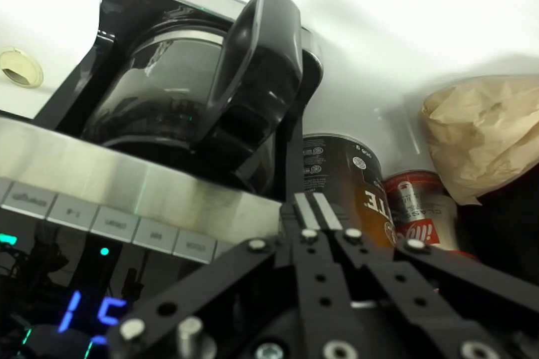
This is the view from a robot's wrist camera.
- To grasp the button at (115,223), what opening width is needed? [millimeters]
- The real width of the button at (115,223) is roughly 16 mm.
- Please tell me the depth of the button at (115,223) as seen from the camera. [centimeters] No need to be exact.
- The distance from the camera to the button at (115,223) is 15 cm.
